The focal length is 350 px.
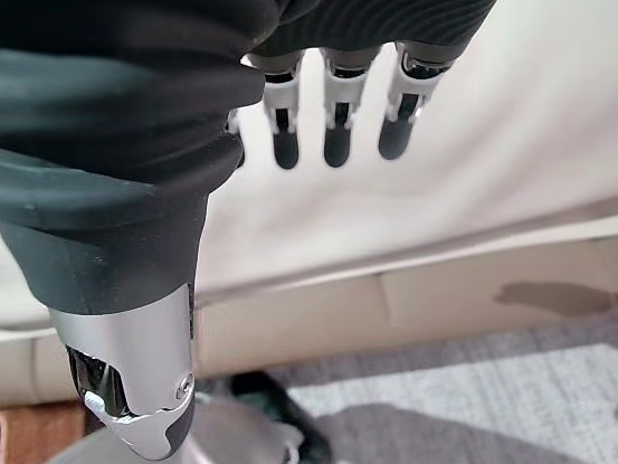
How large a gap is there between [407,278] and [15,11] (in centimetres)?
41.0

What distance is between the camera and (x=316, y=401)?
596 mm

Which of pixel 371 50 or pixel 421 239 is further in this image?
pixel 421 239

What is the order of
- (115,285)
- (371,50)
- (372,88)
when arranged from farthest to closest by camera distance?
(372,88)
(371,50)
(115,285)

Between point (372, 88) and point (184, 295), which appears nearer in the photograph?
point (184, 295)

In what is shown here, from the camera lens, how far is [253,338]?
0.420 meters

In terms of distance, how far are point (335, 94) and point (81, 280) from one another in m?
0.119

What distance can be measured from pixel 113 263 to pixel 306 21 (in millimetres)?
83

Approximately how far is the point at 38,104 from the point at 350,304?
0.393 m

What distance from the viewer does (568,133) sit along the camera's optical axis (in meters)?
0.320

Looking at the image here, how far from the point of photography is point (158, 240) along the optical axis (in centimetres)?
6.6

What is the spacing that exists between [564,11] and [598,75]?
54 mm

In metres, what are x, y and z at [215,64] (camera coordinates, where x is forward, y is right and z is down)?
(0.061, -0.016, -0.028)

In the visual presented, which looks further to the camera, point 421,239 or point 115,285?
point 421,239

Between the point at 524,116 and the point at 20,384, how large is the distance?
0.611 meters

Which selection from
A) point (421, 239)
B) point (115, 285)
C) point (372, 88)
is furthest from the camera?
point (421, 239)

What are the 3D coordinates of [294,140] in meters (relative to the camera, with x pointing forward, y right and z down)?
(0.174, -0.007, -0.044)

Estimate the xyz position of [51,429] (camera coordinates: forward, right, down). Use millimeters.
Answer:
(435, -341, 263)

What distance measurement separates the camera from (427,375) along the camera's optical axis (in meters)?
0.604

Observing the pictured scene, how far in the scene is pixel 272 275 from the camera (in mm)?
405

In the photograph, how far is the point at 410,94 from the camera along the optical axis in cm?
14.6

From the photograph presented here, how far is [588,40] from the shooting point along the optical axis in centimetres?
28.4

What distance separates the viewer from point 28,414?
0.409 m
